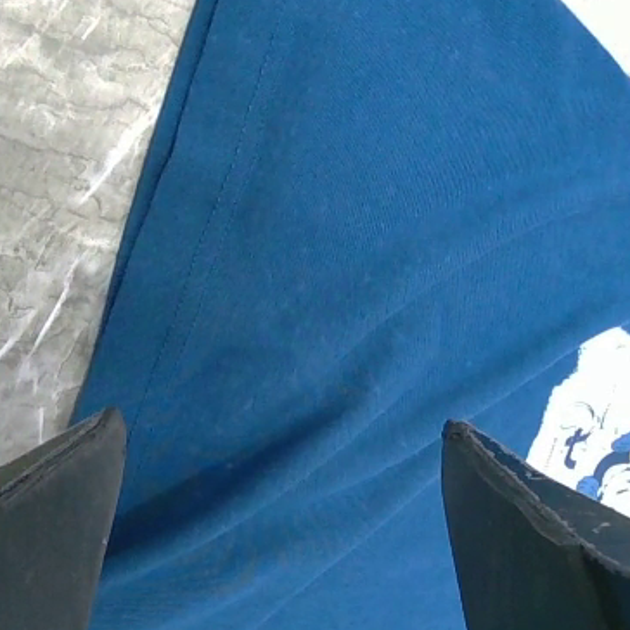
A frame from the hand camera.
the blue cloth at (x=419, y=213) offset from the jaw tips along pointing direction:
4.7 inches
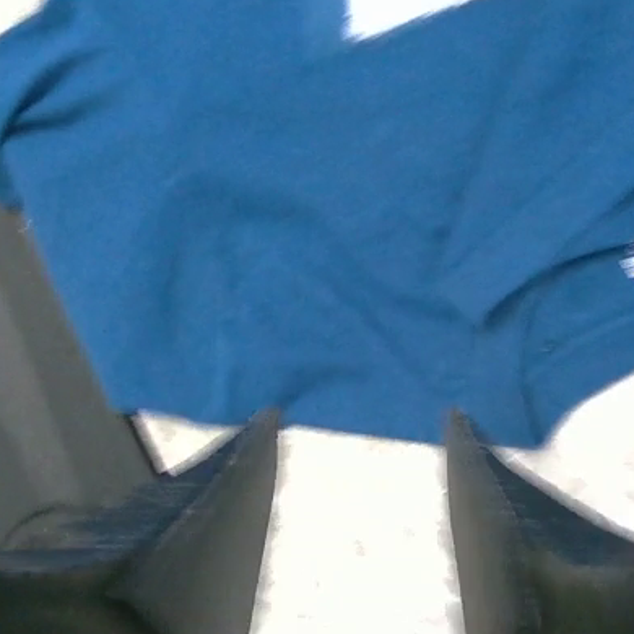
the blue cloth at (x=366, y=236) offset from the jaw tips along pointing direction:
4.7 inches
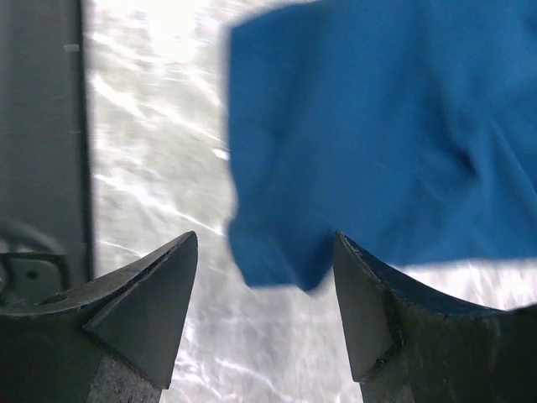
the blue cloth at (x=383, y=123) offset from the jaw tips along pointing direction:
2.7 inches
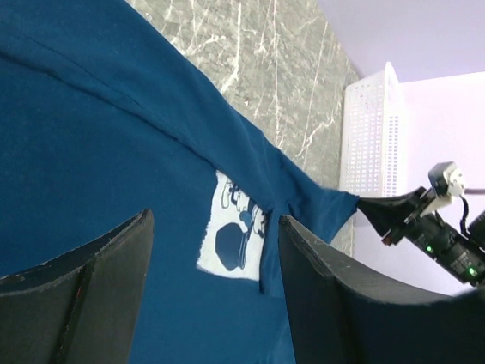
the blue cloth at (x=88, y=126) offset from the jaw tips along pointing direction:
4.5 inches
